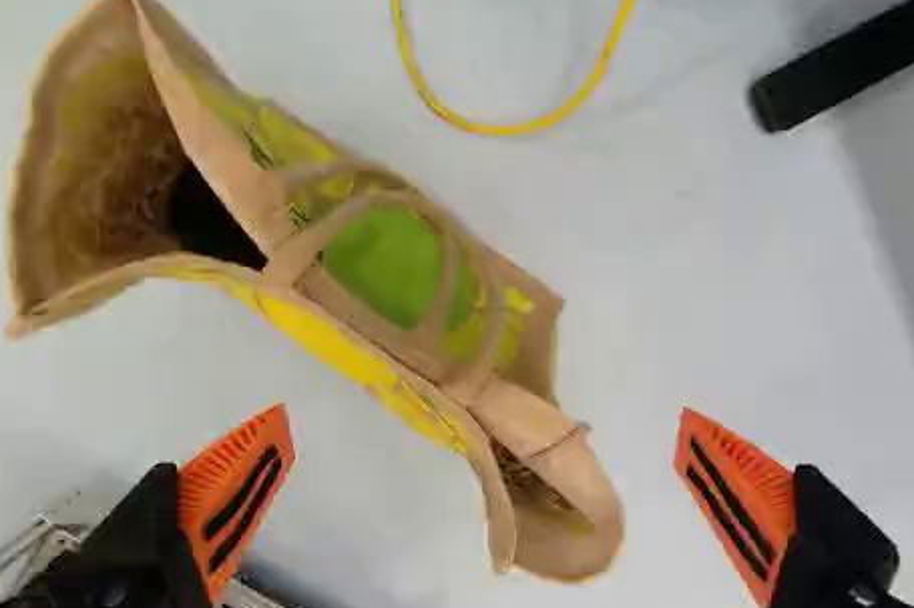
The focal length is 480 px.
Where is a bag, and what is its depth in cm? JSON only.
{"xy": [155, 169], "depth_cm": 42.6}
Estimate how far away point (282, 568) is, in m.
0.660
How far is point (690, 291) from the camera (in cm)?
62.1
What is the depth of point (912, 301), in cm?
64.3
